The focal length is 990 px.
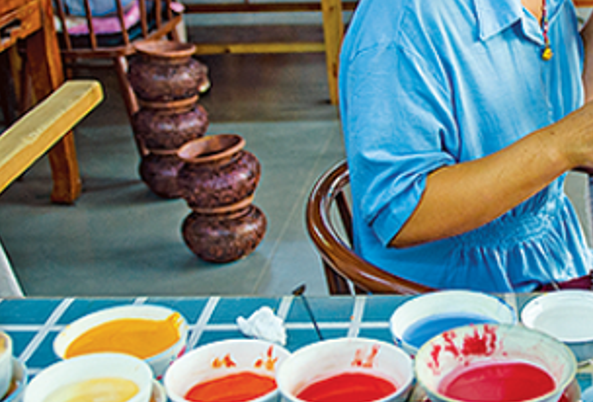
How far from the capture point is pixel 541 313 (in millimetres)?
1241

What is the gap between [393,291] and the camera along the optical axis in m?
1.49

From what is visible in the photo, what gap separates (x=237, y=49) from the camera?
4.71m

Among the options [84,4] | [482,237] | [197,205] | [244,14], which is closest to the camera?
[482,237]

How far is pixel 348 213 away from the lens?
6.24 ft

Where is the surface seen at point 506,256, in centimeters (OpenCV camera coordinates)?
(35, 9, 164)

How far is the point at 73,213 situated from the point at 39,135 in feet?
6.57

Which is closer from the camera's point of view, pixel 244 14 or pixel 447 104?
pixel 447 104

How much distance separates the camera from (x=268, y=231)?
3.44m

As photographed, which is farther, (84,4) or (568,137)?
(84,4)

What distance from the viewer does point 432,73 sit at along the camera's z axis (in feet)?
4.82

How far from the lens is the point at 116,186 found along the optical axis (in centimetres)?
389

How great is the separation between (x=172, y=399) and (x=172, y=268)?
2.22m

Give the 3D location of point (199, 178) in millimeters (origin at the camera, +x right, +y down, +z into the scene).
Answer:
(-294, -73, 3133)

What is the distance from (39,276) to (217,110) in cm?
156

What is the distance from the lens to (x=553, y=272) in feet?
5.52

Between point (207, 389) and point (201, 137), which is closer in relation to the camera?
point (207, 389)

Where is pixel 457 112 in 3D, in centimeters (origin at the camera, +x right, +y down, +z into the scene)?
(25, -14, 154)

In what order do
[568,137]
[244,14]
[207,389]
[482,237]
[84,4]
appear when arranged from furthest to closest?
[244,14], [84,4], [482,237], [568,137], [207,389]

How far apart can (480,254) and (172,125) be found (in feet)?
7.08

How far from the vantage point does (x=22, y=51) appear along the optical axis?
4233 mm

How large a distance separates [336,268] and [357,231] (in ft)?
0.53

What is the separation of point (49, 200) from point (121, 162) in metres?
0.39
